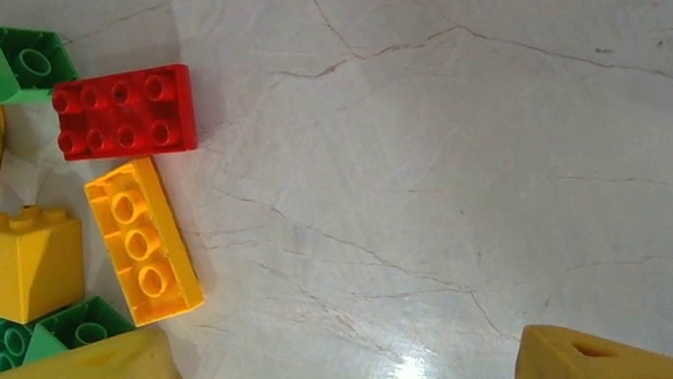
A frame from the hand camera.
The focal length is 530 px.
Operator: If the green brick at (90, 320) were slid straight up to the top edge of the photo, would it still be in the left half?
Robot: Yes
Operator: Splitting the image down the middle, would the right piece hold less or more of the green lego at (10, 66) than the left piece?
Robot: Less
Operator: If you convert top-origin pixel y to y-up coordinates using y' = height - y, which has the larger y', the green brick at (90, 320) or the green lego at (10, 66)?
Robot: The green lego
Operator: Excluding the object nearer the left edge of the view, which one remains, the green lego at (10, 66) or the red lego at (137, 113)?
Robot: The red lego
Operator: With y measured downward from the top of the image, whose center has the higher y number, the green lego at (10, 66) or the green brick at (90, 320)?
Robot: The green brick
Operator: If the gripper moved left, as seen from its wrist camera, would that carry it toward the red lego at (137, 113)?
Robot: Yes
